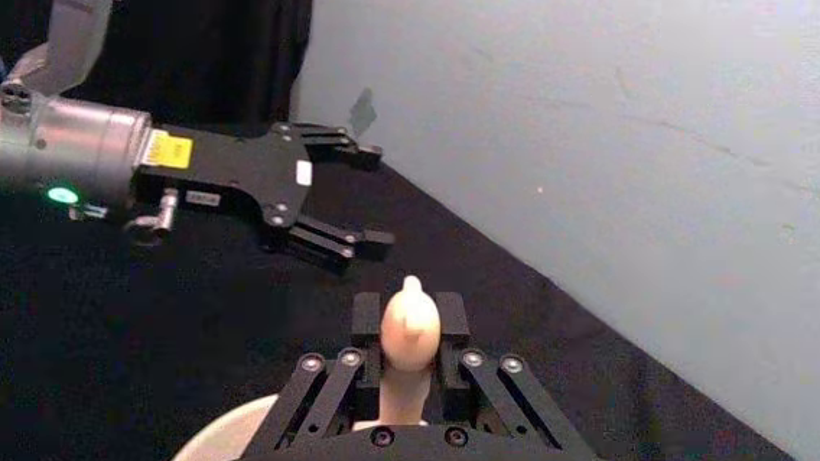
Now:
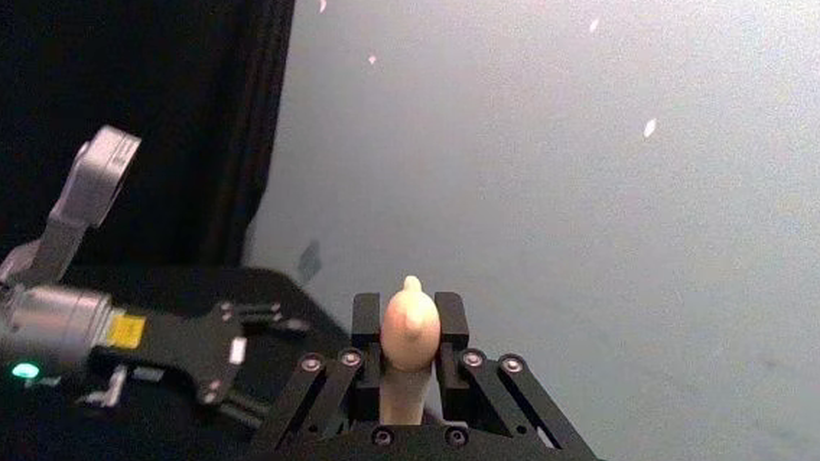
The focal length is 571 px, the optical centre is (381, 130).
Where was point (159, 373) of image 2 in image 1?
[216, 197]
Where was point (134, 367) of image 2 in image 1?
[186, 192]
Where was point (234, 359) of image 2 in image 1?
[301, 181]
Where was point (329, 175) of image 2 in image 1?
[380, 16]
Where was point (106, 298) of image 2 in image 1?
[143, 116]
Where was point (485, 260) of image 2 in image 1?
[573, 85]
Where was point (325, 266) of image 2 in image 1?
[381, 115]
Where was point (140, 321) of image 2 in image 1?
[188, 141]
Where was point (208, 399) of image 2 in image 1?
[276, 221]
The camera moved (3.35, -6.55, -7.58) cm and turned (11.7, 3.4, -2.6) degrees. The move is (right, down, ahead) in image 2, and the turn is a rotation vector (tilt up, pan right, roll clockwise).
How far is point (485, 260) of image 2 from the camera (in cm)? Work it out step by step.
Same point in image 1: (573, 85)
Lens distortion: small
Without the rotation = (573, 85) rotated by (-11.7, -3.4, 2.6) degrees = (536, 210)
Disparity in x = 536 - 485 = 51 px
Pixels from centre = 536 - 381 = 155 px
Depth = (focal length · move right - pixels from centre · move ahead) / disparity = (571 · 3.35 - 155 · (-7.58)) / 51 = (1912.85 - (-1174.9)) / 51 = 3087.75 / 51 = 60.5 cm
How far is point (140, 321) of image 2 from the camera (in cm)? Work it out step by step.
Same point in image 1: (188, 141)
Lens distortion: small
Without the rotation = (188, 141) rotated by (-11.7, -3.4, 2.6) degrees = (141, 251)
Disparity in y = 251 - 321 = -70 px
Pixels from centre = 251 - 130 = 121 px
Depth = (focal length · move down - pixels from centre · move ahead) / disparity = (571 · (-6.55) - 121 · (-7.58)) / (-70) = (-3740.05 - (-917.18)) / (-70) = -2822.87 / (-70) = 40.3 cm
